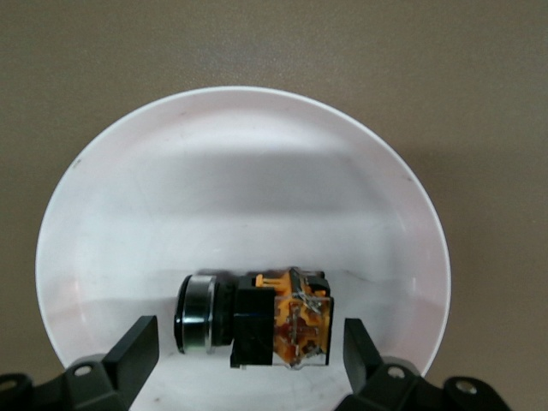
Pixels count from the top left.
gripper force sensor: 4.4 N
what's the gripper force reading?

4.4 N

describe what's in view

A black and orange electrical part with a silver ring, like a panel switch, lies in a round white dish between two black gripper fingers.

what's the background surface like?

plain, brownish tan

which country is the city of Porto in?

Portugal

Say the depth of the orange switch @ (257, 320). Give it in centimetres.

14.0 cm

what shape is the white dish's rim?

The rim is round.

